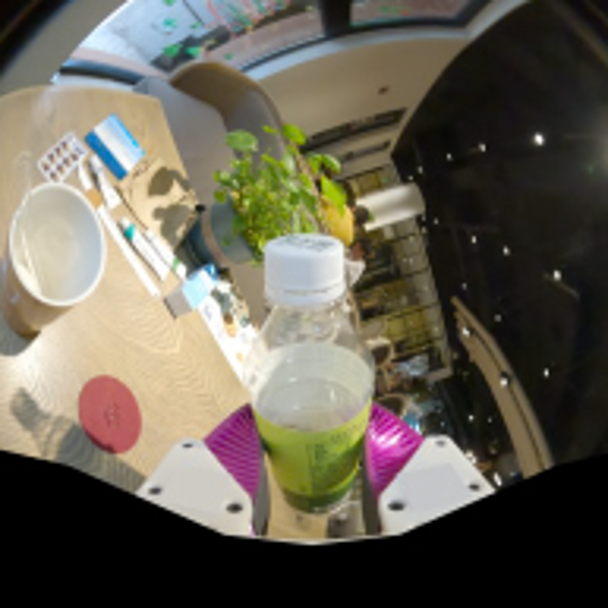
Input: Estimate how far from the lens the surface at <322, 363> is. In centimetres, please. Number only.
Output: 9.3
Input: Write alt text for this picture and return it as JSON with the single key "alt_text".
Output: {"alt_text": "Wide-angle view of a robot gripper holding a bottle beside a wooden table with a cup and assorted small items, with a green plant behind."}
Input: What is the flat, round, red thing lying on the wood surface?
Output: It looks like a coaster.
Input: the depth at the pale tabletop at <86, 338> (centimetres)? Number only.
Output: 23.0
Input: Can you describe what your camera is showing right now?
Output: My gripper, with its pinkish-purple fingers, is holding a clear bottle with a green label near a wooden table that has a cup, a red disc, a leafy plant and various small items on or around it.
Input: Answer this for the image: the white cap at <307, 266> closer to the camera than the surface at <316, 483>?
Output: Yes.
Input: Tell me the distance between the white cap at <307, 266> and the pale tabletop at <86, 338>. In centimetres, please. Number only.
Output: 28.8
